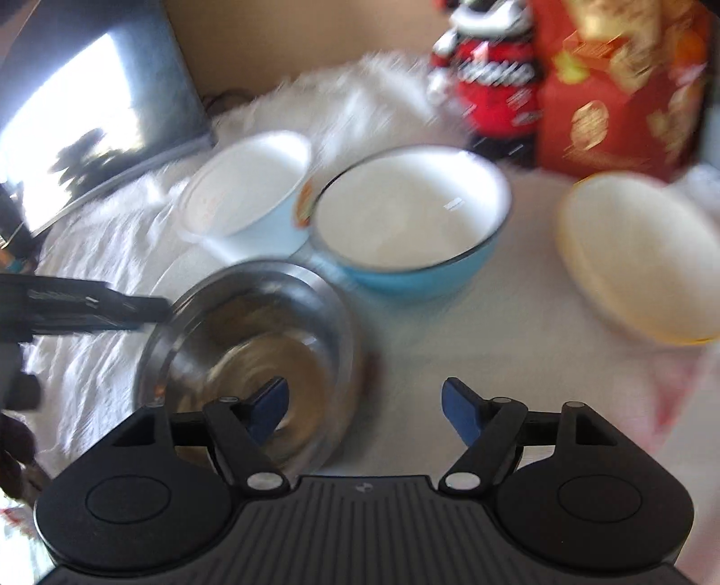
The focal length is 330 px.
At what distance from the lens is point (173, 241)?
0.334 metres

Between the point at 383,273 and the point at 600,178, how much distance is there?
0.175m

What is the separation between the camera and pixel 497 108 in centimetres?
24.8

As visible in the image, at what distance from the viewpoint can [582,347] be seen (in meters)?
0.195

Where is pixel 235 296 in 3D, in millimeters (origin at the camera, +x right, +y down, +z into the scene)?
(-90, -5, 220)

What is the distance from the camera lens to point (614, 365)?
0.179m

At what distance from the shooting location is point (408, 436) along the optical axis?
0.194 m

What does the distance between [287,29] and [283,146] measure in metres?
0.204

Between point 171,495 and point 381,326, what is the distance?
0.676 feet

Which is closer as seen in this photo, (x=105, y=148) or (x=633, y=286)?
(x=633, y=286)

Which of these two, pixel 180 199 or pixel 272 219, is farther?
pixel 180 199

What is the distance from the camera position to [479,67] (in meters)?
0.226

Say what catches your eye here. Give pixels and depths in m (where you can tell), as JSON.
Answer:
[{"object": "red box", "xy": [625, 85]}, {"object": "steel bowl", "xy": [252, 333], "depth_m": 0.223}, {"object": "dark screen", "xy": [99, 104]}, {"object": "white plastic bowl", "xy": [245, 189], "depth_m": 0.307}, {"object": "cream bowl", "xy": [638, 256]}]

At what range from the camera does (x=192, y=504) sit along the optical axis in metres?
0.045

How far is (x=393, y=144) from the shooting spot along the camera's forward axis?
33.4cm

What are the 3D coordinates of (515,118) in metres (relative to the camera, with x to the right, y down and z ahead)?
(0.138, -0.169, 0.249)

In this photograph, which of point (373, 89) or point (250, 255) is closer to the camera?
point (250, 255)

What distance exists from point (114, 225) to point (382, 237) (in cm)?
40.3
